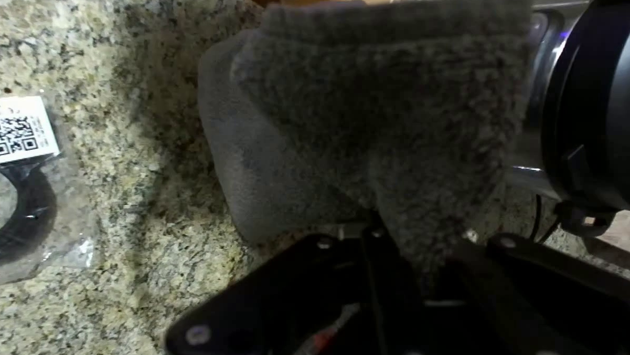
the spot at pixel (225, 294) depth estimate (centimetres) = 9.8
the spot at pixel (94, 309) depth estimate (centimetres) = 41.7
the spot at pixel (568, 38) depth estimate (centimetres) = 31.3
